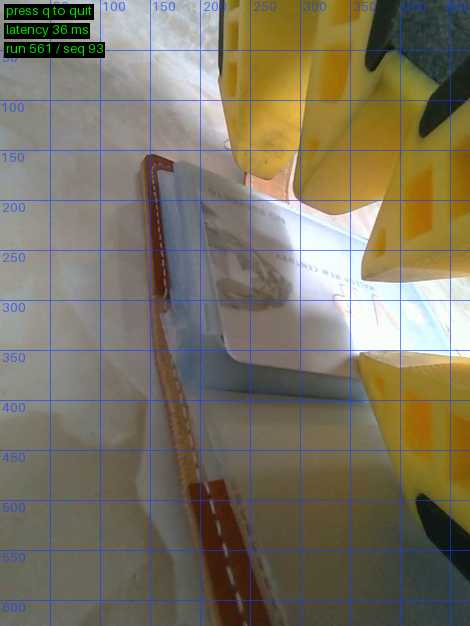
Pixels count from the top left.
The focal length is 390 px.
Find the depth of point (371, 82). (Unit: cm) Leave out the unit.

6.4

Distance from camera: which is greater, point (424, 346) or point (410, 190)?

point (424, 346)

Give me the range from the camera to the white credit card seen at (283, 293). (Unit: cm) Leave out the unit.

8.9

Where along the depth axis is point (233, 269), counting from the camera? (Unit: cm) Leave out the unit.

8.4

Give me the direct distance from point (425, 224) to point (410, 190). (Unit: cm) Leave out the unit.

0.7

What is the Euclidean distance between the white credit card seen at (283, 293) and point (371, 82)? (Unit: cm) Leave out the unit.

4.4

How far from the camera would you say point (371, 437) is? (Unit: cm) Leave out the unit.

8.7

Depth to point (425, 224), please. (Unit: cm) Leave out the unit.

7.1

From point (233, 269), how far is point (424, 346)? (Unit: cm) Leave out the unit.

6.7

